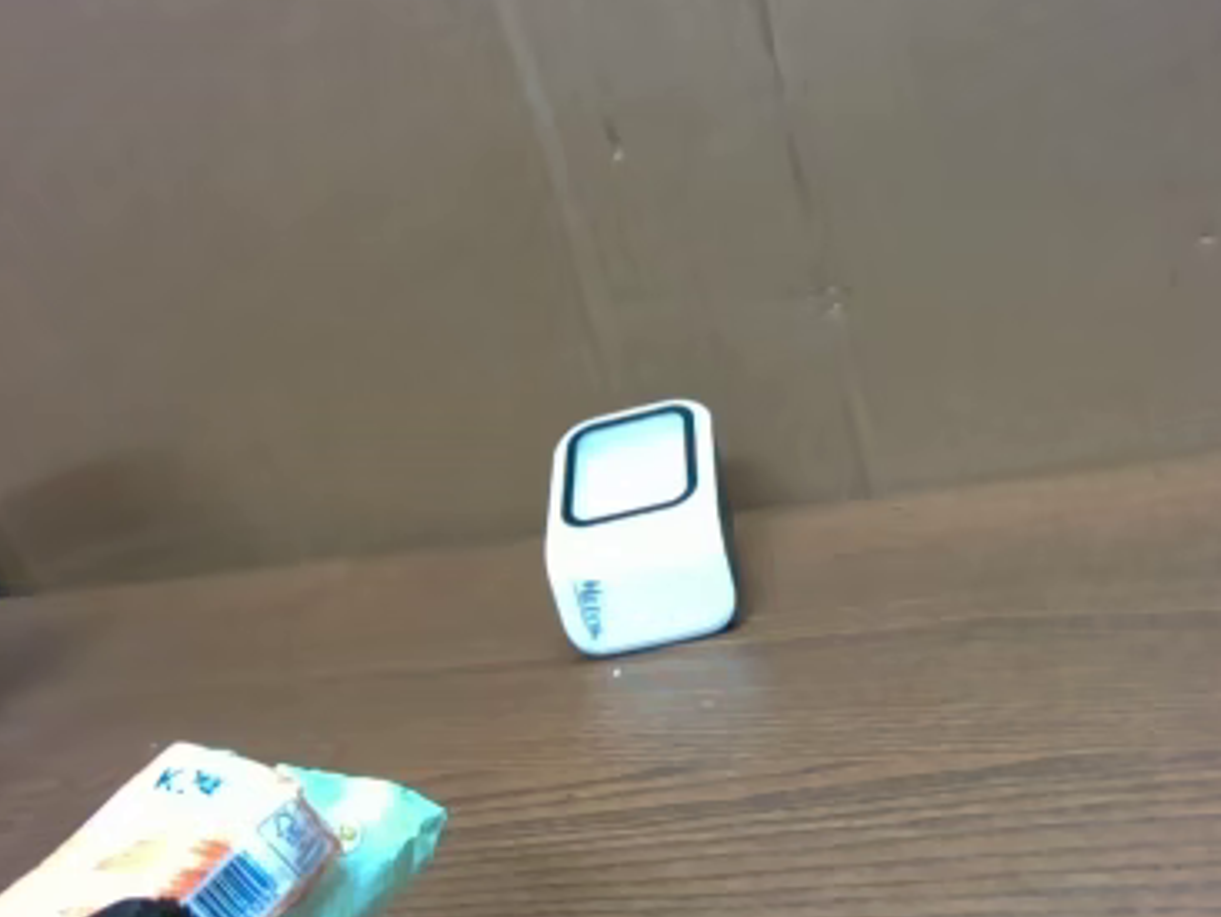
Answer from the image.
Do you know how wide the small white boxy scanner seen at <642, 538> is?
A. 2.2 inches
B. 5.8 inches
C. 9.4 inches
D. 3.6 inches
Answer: D
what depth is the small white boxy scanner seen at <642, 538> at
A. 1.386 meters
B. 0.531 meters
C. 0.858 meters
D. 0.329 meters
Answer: B
